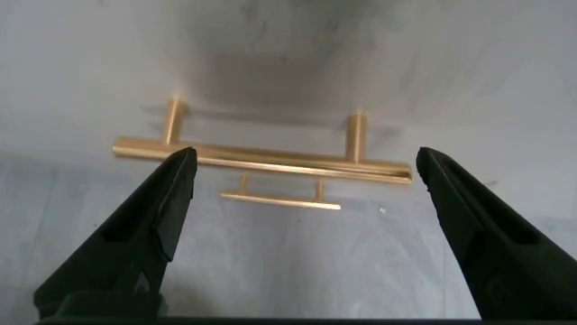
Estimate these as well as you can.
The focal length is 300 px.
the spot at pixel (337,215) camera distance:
0.559 meters
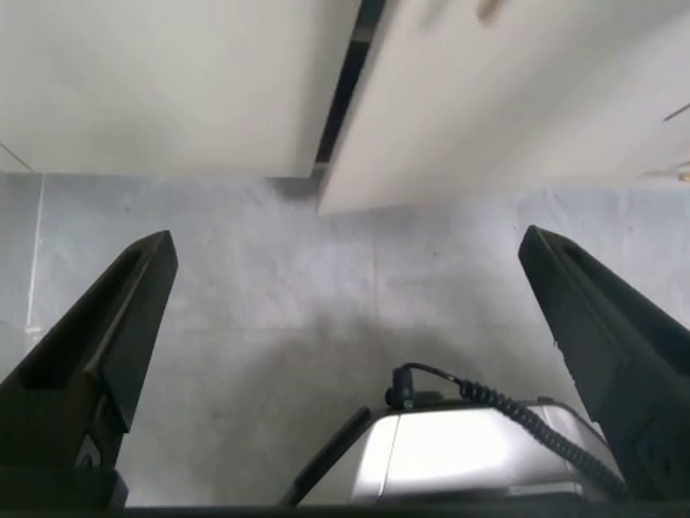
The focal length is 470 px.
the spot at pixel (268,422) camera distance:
0.729 meters
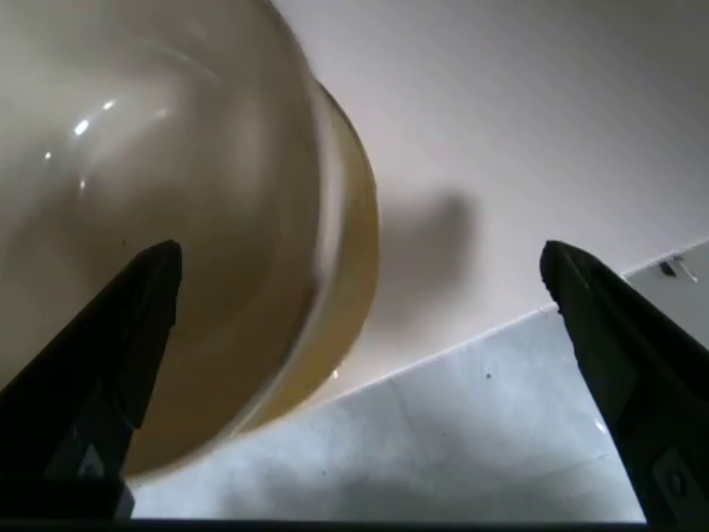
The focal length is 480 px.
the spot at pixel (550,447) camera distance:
0.556 meters
